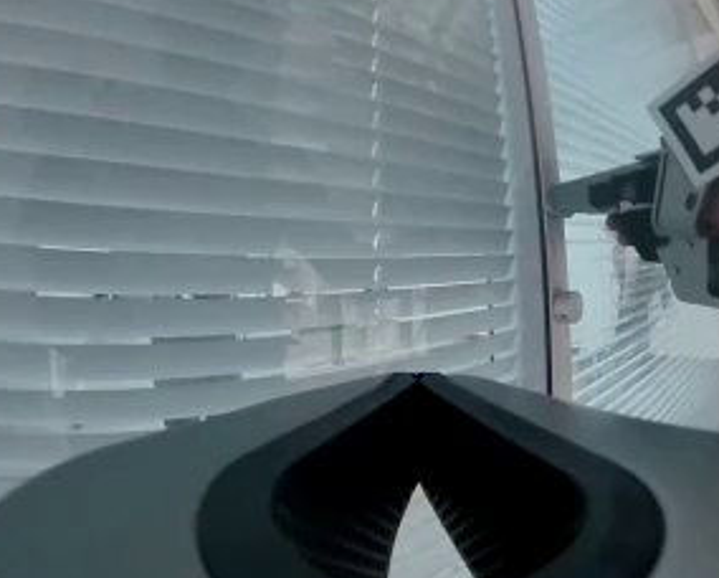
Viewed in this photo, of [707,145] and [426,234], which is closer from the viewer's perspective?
[707,145]

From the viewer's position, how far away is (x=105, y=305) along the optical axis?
6.94 inches

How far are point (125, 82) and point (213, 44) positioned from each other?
0.056 meters

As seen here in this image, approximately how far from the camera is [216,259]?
0.202 meters

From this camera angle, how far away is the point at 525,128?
318 mm

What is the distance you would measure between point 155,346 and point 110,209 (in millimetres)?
71

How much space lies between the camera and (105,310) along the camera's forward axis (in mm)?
177

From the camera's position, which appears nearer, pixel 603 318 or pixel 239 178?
pixel 239 178

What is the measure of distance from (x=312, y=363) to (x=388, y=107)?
0.180m

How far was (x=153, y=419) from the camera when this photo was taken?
0.620ft

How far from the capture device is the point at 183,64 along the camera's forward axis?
0.184 metres

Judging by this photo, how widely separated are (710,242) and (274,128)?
28.2 cm

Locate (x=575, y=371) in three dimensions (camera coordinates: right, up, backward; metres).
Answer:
(0.221, -0.095, -0.367)

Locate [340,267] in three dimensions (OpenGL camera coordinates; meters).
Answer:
(-0.012, 0.013, -0.239)

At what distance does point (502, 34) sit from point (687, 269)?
27.9cm

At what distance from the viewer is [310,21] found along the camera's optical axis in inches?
8.54

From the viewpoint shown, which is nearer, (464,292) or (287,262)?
(287,262)

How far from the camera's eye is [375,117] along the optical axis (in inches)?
9.72

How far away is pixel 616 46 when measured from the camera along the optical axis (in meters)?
0.439

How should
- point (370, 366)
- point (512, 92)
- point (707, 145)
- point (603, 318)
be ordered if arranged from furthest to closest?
point (603, 318), point (512, 92), point (370, 366), point (707, 145)

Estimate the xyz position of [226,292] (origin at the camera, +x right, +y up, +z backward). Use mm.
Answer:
(-71, -3, -206)

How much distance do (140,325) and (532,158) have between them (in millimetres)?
336

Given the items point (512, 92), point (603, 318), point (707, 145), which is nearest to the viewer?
point (707, 145)
